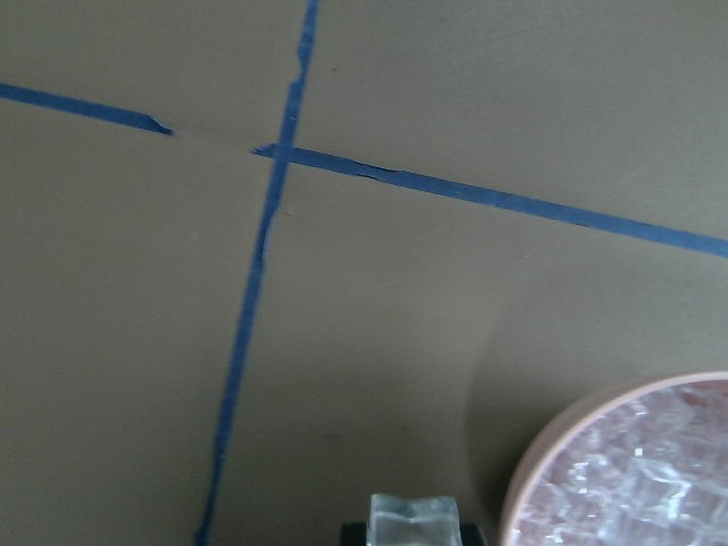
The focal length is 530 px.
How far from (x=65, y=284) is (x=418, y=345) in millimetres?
239

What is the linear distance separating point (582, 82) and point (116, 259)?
319 millimetres

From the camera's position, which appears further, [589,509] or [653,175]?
[653,175]

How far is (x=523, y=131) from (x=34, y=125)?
12.65 inches

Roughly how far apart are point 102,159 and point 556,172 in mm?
293

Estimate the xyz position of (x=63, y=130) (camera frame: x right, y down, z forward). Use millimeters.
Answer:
(-202, -94, 350)

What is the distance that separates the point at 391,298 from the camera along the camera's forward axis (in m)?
0.336

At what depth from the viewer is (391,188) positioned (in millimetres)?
334

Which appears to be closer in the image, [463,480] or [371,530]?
[371,530]

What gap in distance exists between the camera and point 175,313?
0.347m

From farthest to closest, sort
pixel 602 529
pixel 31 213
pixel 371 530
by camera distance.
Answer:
pixel 31 213 > pixel 602 529 > pixel 371 530

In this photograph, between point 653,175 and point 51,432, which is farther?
point 51,432

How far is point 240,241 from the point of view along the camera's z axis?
34.2 cm

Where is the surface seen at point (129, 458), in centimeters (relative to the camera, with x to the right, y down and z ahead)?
(-15.8, 12.6, 35.2)

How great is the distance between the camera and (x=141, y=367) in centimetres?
35.0

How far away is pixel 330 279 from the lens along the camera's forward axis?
339mm

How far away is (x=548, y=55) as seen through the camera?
0.324 metres

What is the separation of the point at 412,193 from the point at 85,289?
0.226 m

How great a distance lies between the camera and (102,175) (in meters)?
0.349

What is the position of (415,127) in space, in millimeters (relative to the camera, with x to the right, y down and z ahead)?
(32, -90, 332)

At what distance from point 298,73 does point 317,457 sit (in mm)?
248

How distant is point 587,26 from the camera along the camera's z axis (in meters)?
0.322

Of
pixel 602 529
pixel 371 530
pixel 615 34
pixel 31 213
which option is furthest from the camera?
pixel 31 213
